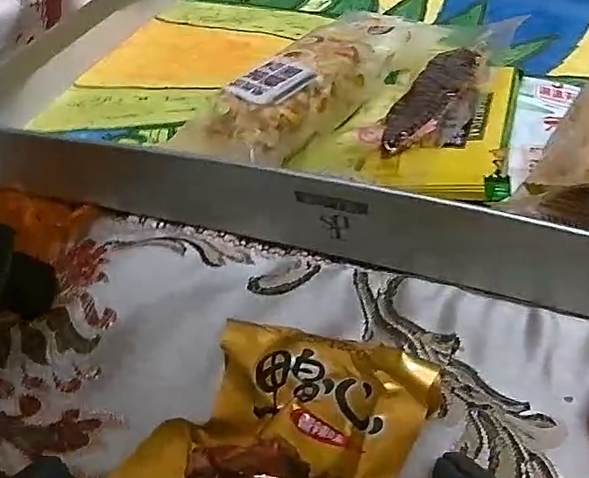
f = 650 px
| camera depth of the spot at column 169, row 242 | 8.8 inches |
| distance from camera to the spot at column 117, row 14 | 14.3 inches |
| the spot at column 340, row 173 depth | 9.4 inches |
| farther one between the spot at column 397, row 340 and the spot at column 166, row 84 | The spot at column 166, row 84 |
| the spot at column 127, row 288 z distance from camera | 8.1 inches |
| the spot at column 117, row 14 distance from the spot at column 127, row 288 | 8.8 inches |
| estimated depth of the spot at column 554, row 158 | 8.1 inches |
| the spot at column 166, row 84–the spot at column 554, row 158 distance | 7.8 inches |
